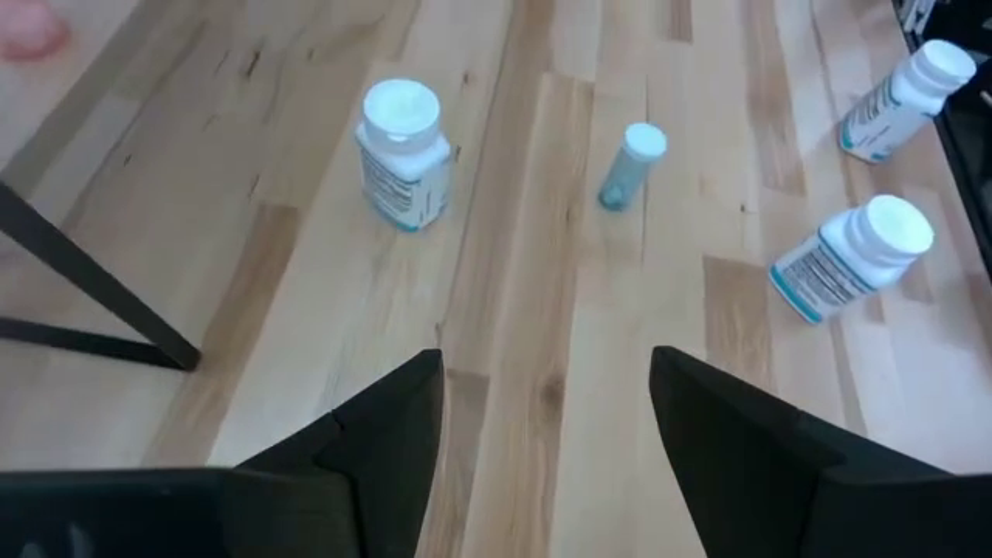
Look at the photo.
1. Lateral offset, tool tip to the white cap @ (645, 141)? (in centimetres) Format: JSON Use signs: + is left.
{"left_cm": -7.6}
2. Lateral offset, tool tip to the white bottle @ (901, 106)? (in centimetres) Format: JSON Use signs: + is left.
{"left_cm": -28.7}
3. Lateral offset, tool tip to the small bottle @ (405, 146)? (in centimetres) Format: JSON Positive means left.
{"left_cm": 6.0}
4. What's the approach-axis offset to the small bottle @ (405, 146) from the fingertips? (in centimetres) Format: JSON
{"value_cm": 16.8}
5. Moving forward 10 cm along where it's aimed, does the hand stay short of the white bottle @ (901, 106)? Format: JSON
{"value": true}
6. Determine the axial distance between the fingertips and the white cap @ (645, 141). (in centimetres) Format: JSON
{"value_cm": 21.8}
